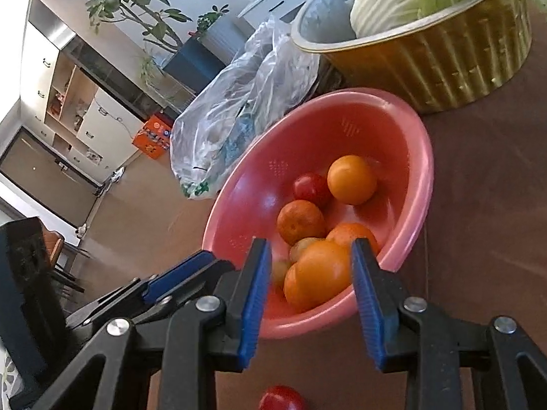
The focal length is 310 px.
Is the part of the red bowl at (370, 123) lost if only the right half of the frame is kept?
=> no
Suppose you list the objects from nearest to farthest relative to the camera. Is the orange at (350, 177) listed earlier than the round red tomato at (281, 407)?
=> no
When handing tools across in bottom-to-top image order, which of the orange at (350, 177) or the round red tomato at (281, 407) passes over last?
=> the orange
